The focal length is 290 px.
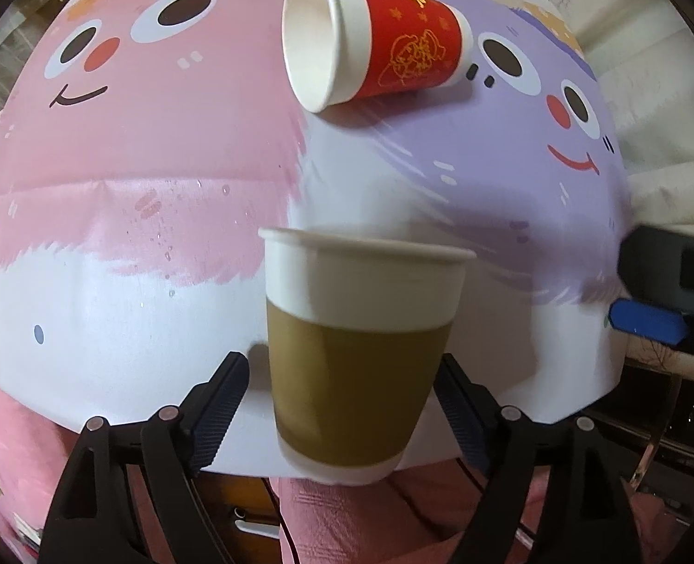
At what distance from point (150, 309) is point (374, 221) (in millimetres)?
124

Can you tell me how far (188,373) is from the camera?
12.5 centimetres

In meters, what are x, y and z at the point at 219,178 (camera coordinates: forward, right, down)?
(0.124, -0.063, -0.051)

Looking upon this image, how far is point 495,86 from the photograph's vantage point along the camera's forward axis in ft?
0.492

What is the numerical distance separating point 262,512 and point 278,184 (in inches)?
44.55

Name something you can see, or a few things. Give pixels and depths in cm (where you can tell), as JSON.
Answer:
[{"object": "red paper cup", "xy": [373, 44]}, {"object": "pink cloth", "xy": [350, 516], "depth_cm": 25.3}, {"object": "brown-and-white paper cup", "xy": [356, 354]}]

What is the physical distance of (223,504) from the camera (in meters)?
0.739

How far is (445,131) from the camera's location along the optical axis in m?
0.144

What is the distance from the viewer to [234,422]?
0.431ft

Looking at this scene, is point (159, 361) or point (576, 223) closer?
point (159, 361)

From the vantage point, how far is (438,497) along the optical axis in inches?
10.27

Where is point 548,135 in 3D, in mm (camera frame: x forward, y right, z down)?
(161, 158, -116)

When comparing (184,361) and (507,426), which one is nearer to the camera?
(507,426)

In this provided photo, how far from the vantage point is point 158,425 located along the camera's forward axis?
0.063 m

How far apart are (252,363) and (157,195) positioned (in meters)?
0.100

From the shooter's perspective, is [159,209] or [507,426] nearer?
[507,426]

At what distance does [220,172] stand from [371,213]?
0.079 metres

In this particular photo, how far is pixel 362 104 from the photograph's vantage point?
0.134 meters
